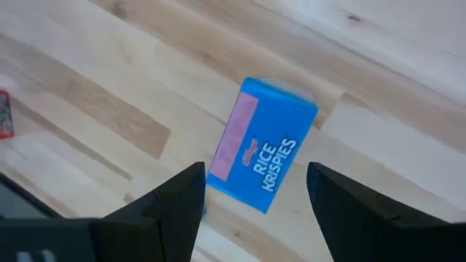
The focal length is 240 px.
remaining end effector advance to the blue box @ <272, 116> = 2.4 centimeters
